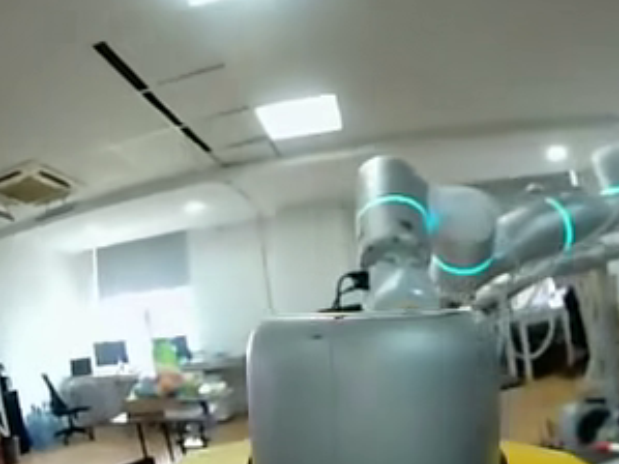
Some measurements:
Seen from the camera, the spot at pixel (x=166, y=402) lies at a depth of 1.97 meters.
Of the spot at pixel (x=524, y=77) and the spot at pixel (x=152, y=185), the one in front from the camera's view is the spot at pixel (x=524, y=77).
Between the spot at pixel (x=514, y=21) and the spot at pixel (x=394, y=114), the object deeper in the scene is the spot at pixel (x=394, y=114).
The spot at pixel (x=597, y=272) has a depth from the camera of 1.92 meters.
The distance between the lens and the spot at pixel (x=42, y=48) is 1.92 meters.
The spot at pixel (x=524, y=77) and the spot at pixel (x=597, y=272) sit about 1.77 meters from each other.
The spot at pixel (x=394, y=114) and the spot at pixel (x=152, y=185) are 2.43 meters apart.
As the crow flies, the spot at pixel (x=42, y=48) to the spot at pixel (x=166, y=402) is 1.96 meters.
